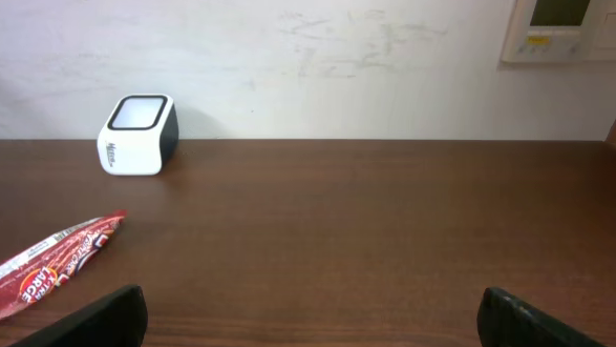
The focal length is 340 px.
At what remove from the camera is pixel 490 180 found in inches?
19.73

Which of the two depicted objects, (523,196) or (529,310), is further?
(523,196)

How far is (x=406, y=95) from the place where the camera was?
59.6cm

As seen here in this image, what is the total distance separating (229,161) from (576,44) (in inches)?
23.43

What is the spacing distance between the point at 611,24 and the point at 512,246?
436mm

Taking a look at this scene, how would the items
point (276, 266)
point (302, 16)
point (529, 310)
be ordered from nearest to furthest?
point (529, 310) < point (276, 266) < point (302, 16)

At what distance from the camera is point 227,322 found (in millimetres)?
284

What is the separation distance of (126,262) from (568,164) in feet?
2.145

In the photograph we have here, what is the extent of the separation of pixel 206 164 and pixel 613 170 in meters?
0.648

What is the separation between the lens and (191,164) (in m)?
0.543

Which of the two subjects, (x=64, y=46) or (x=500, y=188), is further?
(x=64, y=46)

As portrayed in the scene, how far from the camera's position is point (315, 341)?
26.9cm

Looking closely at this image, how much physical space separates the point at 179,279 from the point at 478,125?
56.0cm

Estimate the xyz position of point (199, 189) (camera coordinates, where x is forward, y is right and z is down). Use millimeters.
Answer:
(474, -150, 23)

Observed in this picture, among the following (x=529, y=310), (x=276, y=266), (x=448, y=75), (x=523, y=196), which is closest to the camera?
(x=529, y=310)

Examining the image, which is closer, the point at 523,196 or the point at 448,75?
the point at 523,196

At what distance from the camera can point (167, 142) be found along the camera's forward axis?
536 millimetres

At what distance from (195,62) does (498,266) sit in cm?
52.6

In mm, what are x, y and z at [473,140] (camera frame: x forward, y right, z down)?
(634, 311, -62)

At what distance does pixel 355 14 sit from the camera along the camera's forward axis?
53.6 centimetres

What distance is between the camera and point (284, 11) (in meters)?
0.535

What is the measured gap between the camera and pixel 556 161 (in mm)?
561

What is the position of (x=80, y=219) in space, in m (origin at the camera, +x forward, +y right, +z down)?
(0.414, -0.278, 0.056)
